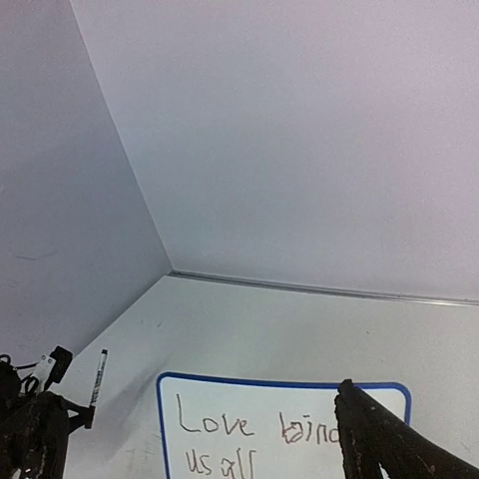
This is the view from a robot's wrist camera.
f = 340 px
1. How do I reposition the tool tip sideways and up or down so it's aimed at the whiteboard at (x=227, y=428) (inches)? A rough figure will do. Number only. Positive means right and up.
(1, -10)
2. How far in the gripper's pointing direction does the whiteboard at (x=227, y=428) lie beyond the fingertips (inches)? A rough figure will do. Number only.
6
